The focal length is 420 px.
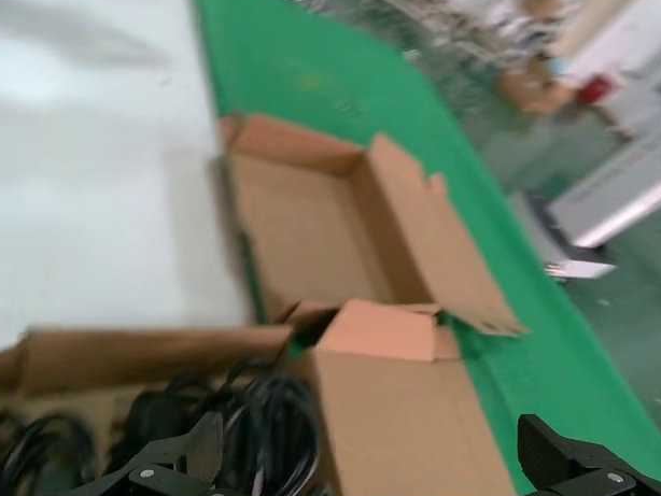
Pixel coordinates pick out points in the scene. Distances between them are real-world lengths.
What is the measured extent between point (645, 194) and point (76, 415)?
247.2cm

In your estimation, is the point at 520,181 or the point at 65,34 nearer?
the point at 65,34

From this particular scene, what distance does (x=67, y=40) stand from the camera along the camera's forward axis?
0.480 m

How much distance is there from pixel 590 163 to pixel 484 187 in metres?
4.703

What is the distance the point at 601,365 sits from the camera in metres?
0.645

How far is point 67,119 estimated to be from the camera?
0.416 meters

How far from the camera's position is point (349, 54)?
2.893 feet

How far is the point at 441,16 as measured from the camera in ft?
14.797

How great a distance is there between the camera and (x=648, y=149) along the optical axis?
200.7cm

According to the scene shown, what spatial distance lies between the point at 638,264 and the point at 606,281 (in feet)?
2.711

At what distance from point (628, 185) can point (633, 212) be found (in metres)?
0.154

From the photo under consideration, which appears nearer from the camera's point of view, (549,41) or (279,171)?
(279,171)

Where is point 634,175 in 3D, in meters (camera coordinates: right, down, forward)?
(1.516, -0.360, 2.053)

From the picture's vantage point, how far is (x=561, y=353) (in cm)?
61.3

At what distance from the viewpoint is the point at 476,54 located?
16.374ft

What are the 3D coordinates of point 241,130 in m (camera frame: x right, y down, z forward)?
(-0.100, -0.132, 0.476)

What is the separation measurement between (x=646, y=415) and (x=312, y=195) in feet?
1.983

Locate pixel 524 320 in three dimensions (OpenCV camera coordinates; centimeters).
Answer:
(29.0, 10.8, 62.2)

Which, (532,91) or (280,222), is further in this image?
(532,91)

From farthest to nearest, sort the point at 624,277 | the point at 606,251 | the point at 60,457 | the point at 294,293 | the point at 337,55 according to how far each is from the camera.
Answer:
the point at 624,277 > the point at 606,251 > the point at 337,55 > the point at 294,293 > the point at 60,457

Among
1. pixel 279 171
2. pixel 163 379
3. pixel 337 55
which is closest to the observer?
pixel 163 379

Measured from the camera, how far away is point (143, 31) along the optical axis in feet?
1.848

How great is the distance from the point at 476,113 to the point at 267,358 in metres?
3.934
